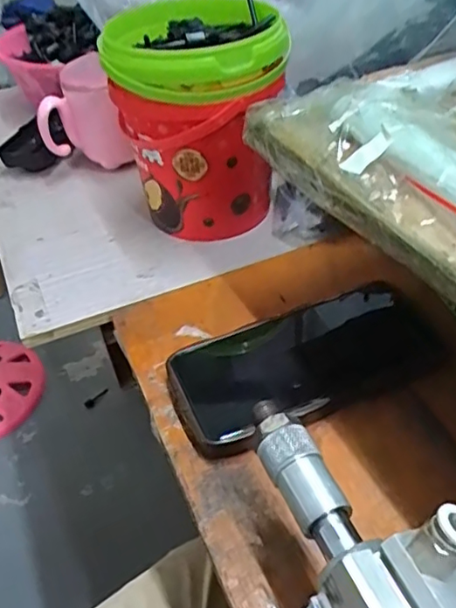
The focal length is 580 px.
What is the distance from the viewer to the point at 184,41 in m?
0.391

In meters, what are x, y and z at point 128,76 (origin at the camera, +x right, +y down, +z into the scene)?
(-0.066, -0.152, 0.390)

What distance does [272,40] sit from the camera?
1.292ft

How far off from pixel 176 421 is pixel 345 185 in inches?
6.64

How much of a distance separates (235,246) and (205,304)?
0.245 feet

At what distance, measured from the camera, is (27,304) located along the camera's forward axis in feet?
1.440

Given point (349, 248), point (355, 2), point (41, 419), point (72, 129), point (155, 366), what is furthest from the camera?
point (41, 419)

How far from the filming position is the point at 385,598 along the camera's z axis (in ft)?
0.574

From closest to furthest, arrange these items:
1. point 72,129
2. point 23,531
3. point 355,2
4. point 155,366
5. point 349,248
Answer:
point 155,366
point 349,248
point 355,2
point 72,129
point 23,531

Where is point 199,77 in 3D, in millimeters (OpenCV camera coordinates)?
(-18, -147, 379)

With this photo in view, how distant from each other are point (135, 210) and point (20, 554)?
35.67 inches

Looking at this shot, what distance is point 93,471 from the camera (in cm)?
115.9

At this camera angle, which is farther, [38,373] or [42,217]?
[38,373]

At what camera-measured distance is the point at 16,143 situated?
582mm

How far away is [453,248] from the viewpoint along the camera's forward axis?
0.228 m

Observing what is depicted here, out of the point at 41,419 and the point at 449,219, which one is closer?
the point at 449,219

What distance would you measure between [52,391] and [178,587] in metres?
0.951

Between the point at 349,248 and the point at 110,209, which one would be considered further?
the point at 110,209

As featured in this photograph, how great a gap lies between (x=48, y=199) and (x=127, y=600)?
0.348 meters

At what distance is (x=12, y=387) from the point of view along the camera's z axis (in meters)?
1.281

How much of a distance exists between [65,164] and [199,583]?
1.345 feet

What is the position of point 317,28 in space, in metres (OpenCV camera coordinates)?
(0.077, -0.235, 0.497)

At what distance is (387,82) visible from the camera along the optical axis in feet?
1.038
